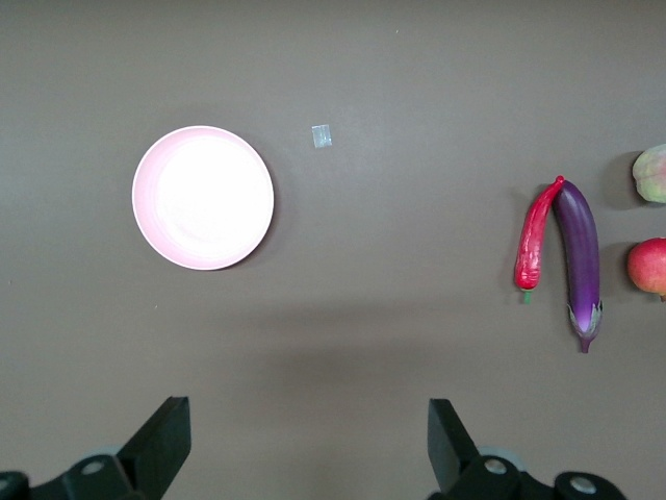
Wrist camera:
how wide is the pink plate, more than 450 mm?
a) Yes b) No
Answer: b)
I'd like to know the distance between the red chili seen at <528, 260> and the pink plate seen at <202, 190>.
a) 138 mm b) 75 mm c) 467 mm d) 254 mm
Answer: c)
